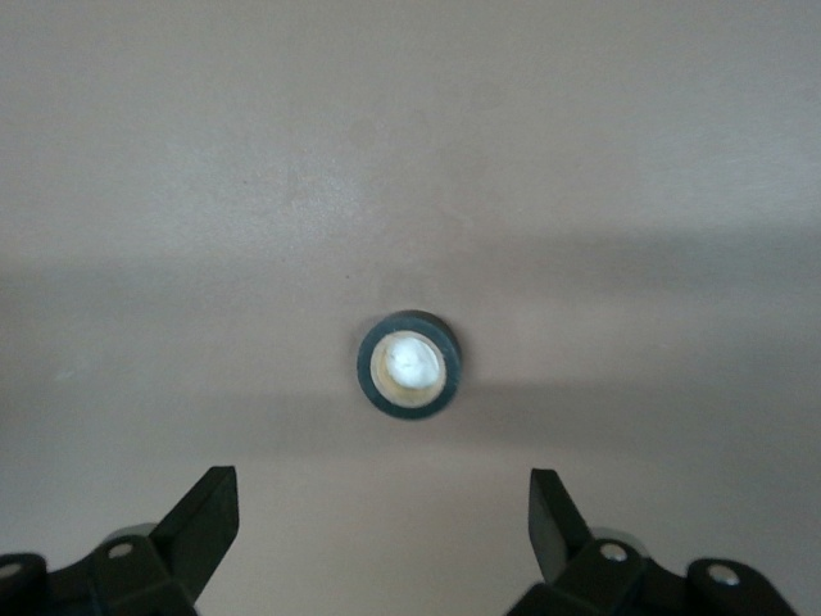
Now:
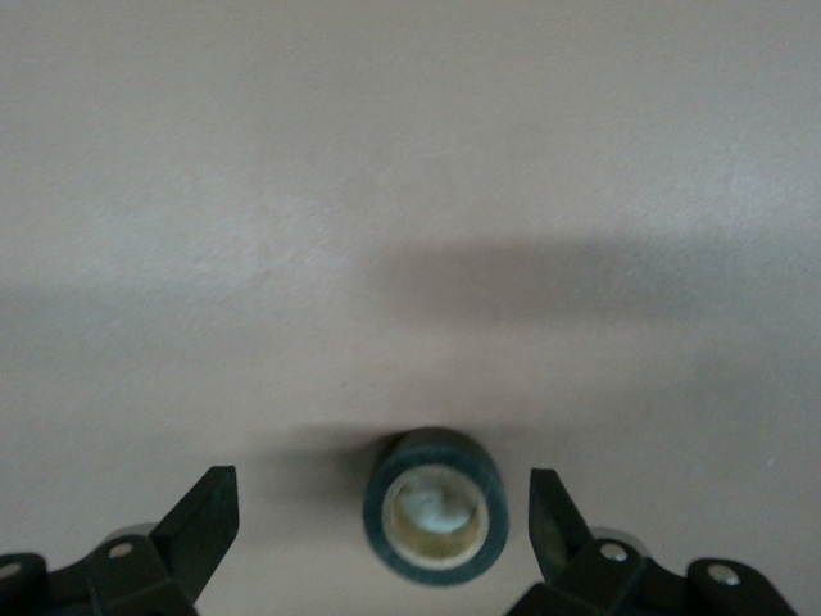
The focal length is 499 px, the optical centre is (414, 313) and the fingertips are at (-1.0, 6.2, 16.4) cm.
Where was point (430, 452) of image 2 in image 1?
[405, 321]
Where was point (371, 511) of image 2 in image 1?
[363, 363]
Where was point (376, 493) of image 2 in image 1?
[366, 351]
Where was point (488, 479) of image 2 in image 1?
[447, 343]
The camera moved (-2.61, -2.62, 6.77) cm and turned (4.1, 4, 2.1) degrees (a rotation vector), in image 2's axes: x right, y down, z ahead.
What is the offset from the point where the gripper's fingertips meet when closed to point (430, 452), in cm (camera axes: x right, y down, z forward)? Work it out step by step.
Match in image 1: (405, 321)
Lens distortion: small
Without the rotation = (405, 321) rotated by (-4.1, -4, -2.1) degrees = (371, 358)
Disparity in y = 358 - 452 = -94 px
Pixels from centre = 358 - 313 = 45 px
Depth = (focal length * move down - pixels from centre * move ahead) / disparity = (499 * (-2.62) - 45 * 6.77) / (-94) = (-1307.38 - 304.65) / (-94) = -1612.03 / (-94) = 17.1 cm
Right of the camera = (x - centre x) * depth / focal length = (430 - 414) * 17.1 / 499 = 0.5 cm
Down from the camera = (y - centre y) * depth / focal length = (452 - 313) * 17.1 / 499 = 4.8 cm
From the fingertips = (right, down, depth) - fingertips = (0.5, 4.8, 17.1) - (-1.0, 6.2, 16.4) = (1.5, -1.4, 0.7) cm
Between the fingers? maybe
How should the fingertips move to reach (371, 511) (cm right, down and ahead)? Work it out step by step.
Match in image 1: (363, 363)
Lens distortion: small
Without the rotation = (363, 363) rotated by (-4.1, -4, -2.1) degrees = (329, 403)
Disparity in y = 403 - 511 = -108 px
Pixels from centre = 403 - 313 = 90 px
Depth = (focal length * move down - pixels from centre * move ahead) / disparity = (499 * (-2.62) - 90 * 6.77) / (-108) = (-1307.38 - 609.3) / (-108) = -1916.68 / (-108) = 17.7 cm
Right of the camera = (x - centre x) * depth / focal length = (371 - 414) * 17.7 / 499 = -1.5 cm
Down from the camera = (y - centre y) * depth / focal length = (511 - 313) * 17.7 / 499 = 7.0 cm
From the fingertips = (right, down, depth) - fingertips = (-1.5, 7.0, 17.7) - (-1.0, 6.2, 16.4) = (-0.5, 0.8, 1.3) cm
Between the fingers? maybe
